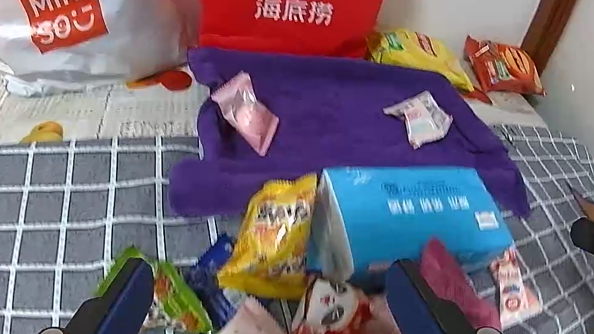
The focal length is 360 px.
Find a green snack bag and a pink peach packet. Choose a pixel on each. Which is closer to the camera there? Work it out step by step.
Green snack bag: at (177, 307), depth ≈ 20.9 cm
Pink peach packet: at (236, 100), depth ≈ 34.4 cm
Comparison: 20.9 < 34.4
Closer: green snack bag
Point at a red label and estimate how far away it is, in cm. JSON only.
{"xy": [62, 4], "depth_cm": 31.2}
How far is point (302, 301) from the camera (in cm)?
24.3
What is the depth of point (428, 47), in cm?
53.0
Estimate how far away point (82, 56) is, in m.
0.36
